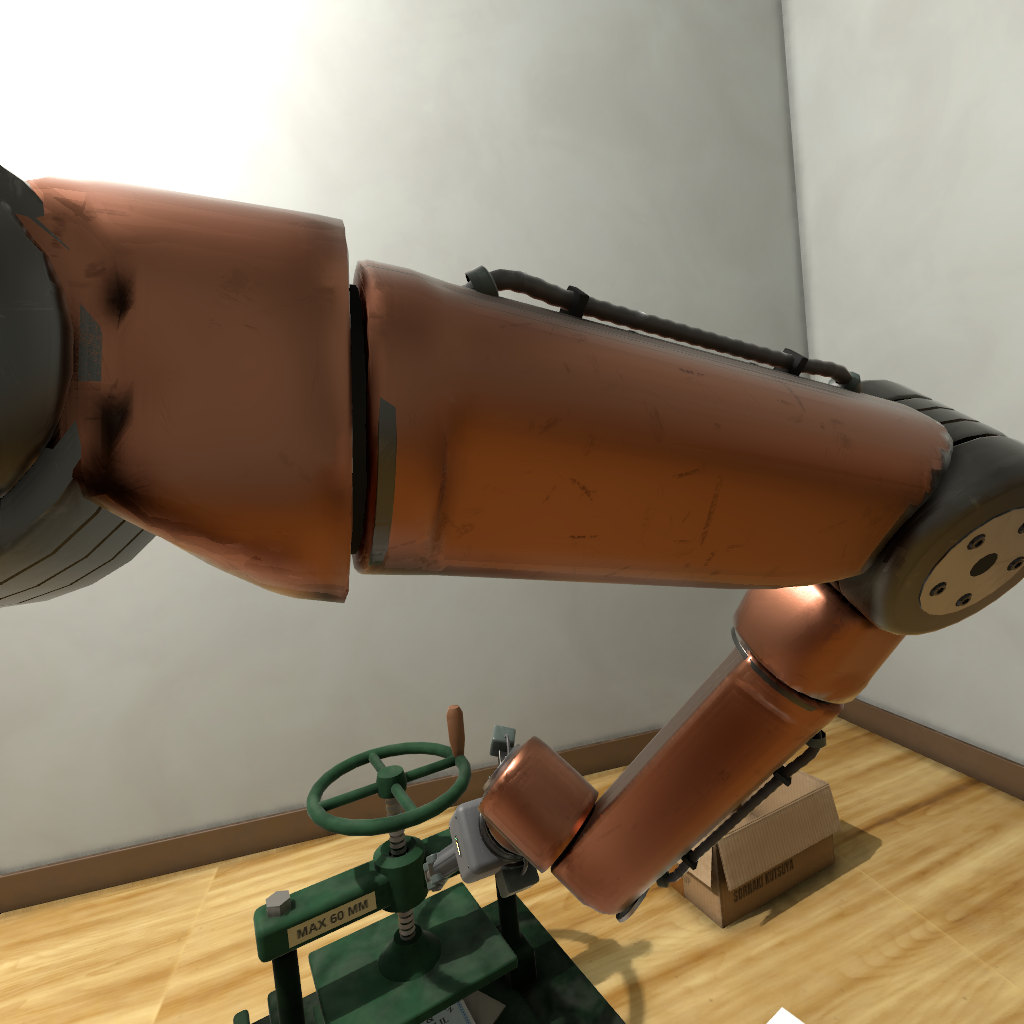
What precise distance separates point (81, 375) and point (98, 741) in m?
1.512

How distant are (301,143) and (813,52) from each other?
1440 millimetres

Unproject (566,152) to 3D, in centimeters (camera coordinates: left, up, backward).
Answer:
(-14.7, 97.1, -151.0)

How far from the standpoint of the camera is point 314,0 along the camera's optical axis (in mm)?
1347

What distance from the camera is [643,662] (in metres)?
1.586

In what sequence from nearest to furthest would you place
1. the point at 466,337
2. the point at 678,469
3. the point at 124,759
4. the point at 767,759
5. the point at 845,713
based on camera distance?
1. the point at 466,337
2. the point at 678,469
3. the point at 767,759
4. the point at 124,759
5. the point at 845,713

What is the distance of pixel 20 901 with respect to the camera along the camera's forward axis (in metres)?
1.212

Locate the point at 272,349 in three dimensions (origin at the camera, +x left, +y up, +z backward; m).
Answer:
(0.055, 0.037, -0.128)

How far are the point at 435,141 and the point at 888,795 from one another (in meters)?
1.940

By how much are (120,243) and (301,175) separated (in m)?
1.497

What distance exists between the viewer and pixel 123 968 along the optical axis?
1021mm

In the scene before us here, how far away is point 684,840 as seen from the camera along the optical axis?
1.238 feet

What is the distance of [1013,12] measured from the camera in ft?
3.667

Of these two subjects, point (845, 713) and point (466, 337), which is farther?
point (845, 713)

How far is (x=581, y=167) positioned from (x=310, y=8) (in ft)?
2.456

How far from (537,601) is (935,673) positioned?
102.7 cm

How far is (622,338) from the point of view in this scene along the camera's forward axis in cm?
18.2

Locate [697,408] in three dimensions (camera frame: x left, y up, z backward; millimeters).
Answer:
(-59, 33, -177)

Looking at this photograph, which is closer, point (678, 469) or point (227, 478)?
point (227, 478)

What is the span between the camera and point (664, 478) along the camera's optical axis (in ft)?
0.585

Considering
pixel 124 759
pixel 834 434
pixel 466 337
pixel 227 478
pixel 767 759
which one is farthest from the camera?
pixel 124 759

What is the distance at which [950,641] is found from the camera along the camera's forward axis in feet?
4.516

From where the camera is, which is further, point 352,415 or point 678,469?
point 678,469
